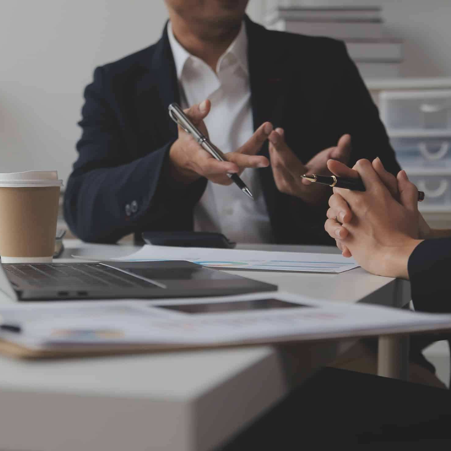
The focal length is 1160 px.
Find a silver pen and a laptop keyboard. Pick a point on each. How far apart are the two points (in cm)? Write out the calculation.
Silver pen: pixel (203, 142), depth ≈ 110.9 cm
Laptop keyboard: pixel (73, 276), depth ≈ 83.8 cm
Gap in the image plane ≈ 16.4 cm
Depth gap = 110.9 − 83.8 = 27.1 cm
Straight-line distance = √(gap in the image plane² + depth gap²) = √(16.4² + 27.1²) = 31.7 cm
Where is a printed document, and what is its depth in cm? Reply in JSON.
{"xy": [204, 323], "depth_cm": 62.7}
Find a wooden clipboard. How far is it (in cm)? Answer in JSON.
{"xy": [118, 349], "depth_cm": 58.7}
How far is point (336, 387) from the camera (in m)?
0.946
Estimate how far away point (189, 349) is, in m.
0.594
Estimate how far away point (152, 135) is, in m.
1.521
